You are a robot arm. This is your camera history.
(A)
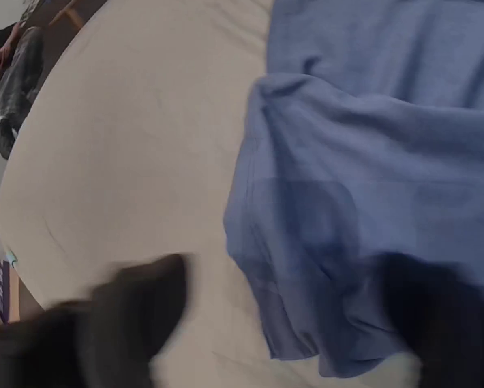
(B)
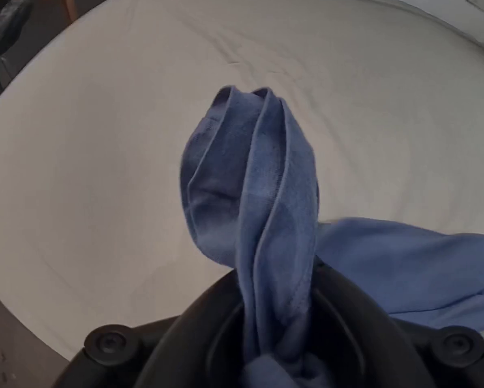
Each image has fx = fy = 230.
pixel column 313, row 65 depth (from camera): 37 centimeters
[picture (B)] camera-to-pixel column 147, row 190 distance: 26 centimeters
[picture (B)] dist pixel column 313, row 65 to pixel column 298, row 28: 17 centimeters
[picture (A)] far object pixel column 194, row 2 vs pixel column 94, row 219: Pixel column 194, row 2
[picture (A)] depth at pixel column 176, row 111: 19 centimeters
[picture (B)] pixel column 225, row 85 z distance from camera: 34 centimeters
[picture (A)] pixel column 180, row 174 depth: 17 centimeters
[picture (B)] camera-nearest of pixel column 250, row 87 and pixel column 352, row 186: Pixel column 352, row 186
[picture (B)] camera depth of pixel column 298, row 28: 44 centimeters
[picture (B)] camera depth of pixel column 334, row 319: 6 centimeters
